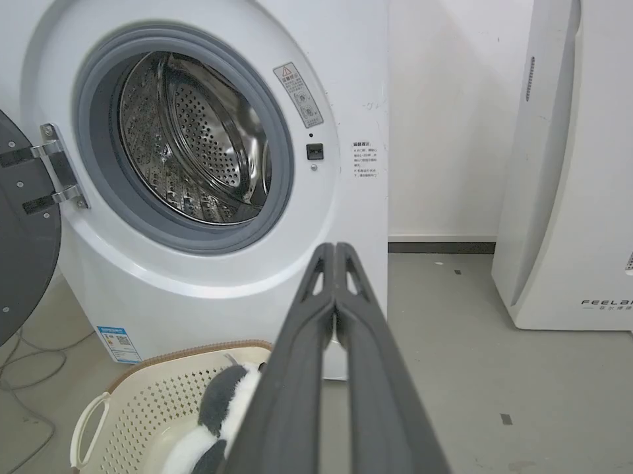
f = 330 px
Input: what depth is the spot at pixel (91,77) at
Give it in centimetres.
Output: It's about 44.5 cm away.
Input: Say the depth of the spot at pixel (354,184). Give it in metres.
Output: That's 0.432 m.
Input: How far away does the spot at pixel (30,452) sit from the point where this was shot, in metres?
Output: That's 0.604 m.
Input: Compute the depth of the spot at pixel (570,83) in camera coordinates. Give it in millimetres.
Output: It's about 484 mm away.
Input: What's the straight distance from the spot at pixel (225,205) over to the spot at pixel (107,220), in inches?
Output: approx 13.8 in
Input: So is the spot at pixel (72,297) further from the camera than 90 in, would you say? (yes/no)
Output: No
